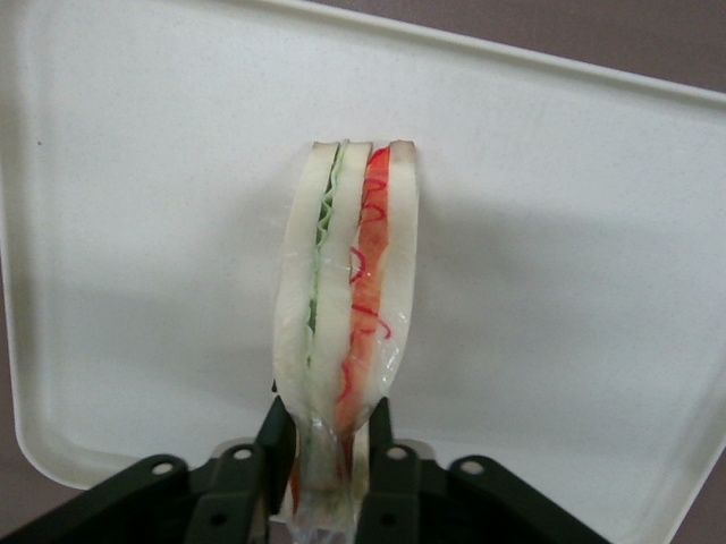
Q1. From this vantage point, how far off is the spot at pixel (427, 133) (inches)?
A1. 8 in.

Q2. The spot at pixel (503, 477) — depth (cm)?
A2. 11 cm.

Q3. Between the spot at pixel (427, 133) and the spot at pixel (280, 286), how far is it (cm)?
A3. 10 cm.

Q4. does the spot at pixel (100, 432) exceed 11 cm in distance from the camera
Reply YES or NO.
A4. YES.

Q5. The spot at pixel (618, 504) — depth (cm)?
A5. 26 cm.

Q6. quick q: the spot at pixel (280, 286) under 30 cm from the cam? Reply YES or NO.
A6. YES.

